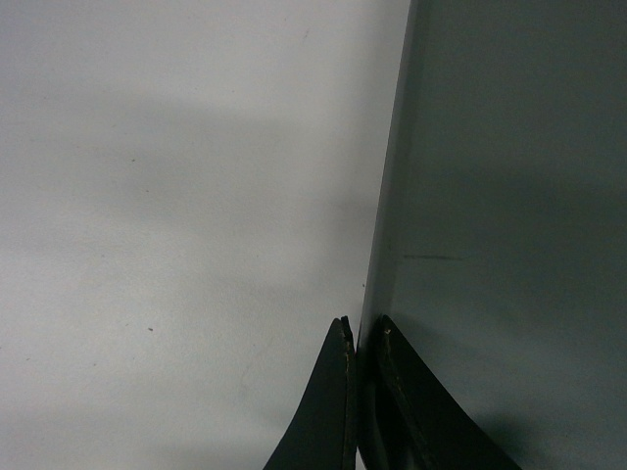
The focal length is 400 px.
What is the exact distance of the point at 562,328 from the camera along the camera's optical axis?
10.6 centimetres

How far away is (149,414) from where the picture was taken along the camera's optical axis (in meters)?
0.120

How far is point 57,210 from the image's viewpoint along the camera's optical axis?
130 mm

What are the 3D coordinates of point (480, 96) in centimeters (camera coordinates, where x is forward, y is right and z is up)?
(11.5, 4.6, 4.3)

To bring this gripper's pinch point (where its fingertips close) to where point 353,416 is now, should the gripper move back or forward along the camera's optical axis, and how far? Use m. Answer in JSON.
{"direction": "back", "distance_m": 0.032}

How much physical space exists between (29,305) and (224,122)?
85 mm

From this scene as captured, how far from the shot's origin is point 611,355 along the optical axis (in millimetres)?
105

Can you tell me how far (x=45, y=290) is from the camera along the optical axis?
124 mm

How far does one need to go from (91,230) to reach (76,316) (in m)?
0.028

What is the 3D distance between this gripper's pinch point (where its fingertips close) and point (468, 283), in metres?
0.034

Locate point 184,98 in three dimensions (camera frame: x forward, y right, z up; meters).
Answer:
(0.138, -0.048, 0.051)

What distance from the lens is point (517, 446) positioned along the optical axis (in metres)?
0.100

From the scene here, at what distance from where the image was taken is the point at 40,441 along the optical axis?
11.7cm

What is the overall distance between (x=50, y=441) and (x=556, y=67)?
188mm

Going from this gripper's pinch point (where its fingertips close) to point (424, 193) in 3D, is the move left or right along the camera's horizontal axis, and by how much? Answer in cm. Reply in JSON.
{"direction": "right", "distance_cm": 2.0}

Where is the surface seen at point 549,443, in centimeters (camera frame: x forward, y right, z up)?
(10.0, 5.7, -5.0)

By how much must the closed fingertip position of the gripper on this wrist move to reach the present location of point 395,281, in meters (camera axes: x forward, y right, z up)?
(0.007, 0.011, 0.013)

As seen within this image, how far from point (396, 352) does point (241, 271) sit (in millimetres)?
63

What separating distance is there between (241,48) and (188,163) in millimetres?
46

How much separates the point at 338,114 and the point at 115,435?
12.6 cm

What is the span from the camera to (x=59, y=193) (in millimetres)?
130

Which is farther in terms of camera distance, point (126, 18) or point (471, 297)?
point (126, 18)

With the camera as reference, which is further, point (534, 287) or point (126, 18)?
point (126, 18)

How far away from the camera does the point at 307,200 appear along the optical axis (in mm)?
133

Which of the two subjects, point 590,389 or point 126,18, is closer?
point 590,389
